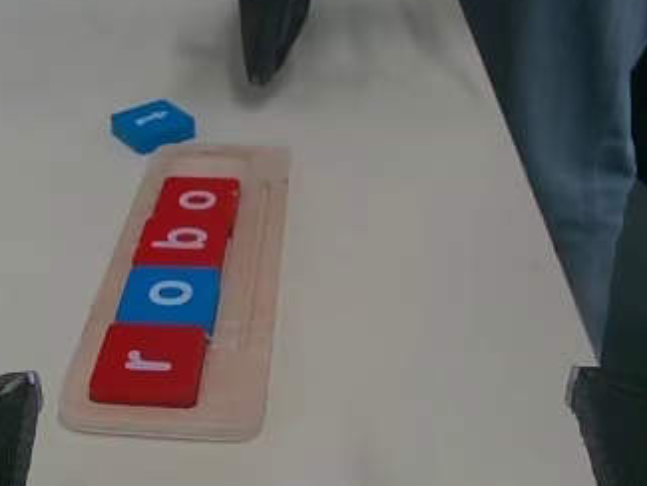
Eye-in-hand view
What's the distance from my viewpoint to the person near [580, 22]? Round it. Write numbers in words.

Thirty-six inches

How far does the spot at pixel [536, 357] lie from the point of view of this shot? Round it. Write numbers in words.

Nine inches

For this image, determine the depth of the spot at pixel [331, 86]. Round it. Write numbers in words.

Fifteen inches

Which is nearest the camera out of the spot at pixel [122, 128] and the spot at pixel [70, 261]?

The spot at pixel [70, 261]

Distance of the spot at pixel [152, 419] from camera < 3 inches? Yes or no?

No

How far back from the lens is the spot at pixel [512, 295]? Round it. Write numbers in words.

Ten inches

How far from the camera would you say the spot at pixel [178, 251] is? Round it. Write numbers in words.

Ten inches

